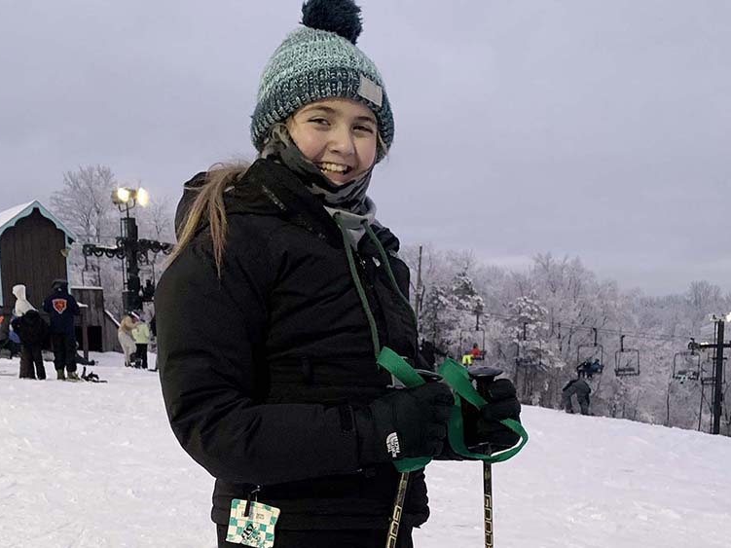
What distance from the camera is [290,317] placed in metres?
1.41

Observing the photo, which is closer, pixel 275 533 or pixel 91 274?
pixel 275 533

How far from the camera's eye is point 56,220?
75.8 feet

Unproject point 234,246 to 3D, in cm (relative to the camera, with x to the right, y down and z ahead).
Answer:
(-28, -6, 136)

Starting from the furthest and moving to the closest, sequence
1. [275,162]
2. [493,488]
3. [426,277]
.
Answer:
1. [426,277]
2. [493,488]
3. [275,162]

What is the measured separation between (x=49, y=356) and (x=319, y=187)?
22454mm

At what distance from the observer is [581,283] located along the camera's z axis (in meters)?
48.1

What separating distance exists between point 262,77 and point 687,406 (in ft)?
191

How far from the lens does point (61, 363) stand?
11798mm

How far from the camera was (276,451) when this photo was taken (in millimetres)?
1245

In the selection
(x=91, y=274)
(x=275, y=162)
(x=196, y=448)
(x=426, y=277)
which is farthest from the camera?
(x=426, y=277)

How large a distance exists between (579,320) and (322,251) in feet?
155

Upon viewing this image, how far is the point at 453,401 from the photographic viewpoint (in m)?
1.39

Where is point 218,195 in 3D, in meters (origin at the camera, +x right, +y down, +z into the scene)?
(-0.35, -0.19, 1.48)

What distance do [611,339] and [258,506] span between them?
47.8m

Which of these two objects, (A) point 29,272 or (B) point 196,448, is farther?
(A) point 29,272

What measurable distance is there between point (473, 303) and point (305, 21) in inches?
1682

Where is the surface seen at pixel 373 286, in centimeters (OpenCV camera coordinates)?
(2, 3, 152)

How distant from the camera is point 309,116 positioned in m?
1.56

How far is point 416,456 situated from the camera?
1.33 metres

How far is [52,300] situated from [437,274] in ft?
126

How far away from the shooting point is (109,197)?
41.1 metres

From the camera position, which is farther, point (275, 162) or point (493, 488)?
point (493, 488)
